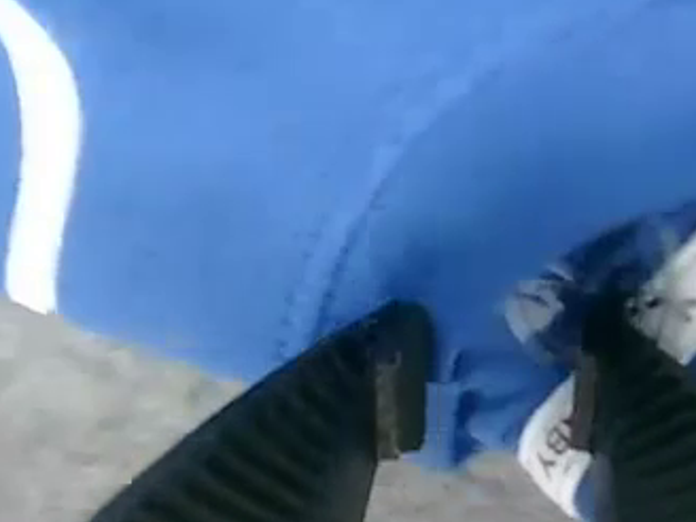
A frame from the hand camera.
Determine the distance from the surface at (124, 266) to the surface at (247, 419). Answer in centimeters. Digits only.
3.8
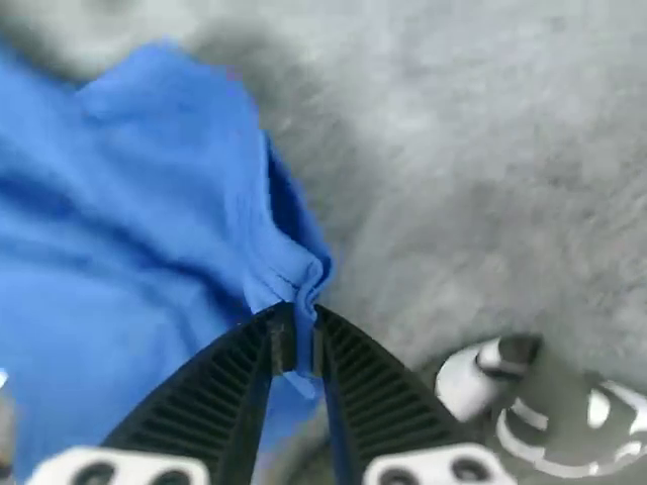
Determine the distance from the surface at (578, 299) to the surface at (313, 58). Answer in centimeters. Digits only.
12.1
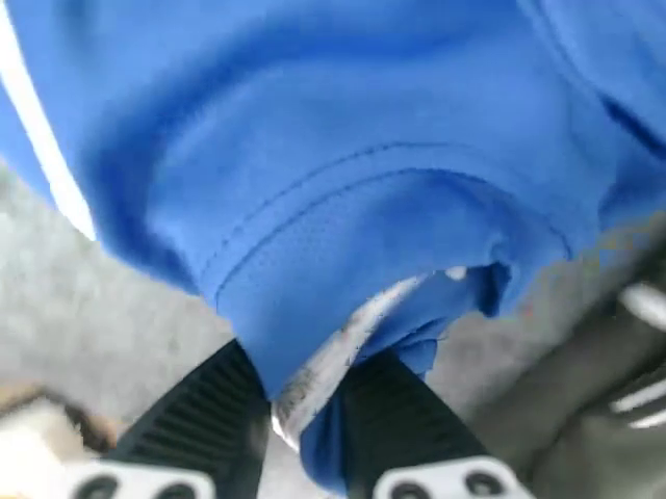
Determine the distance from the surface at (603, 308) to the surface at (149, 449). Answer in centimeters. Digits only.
10.8
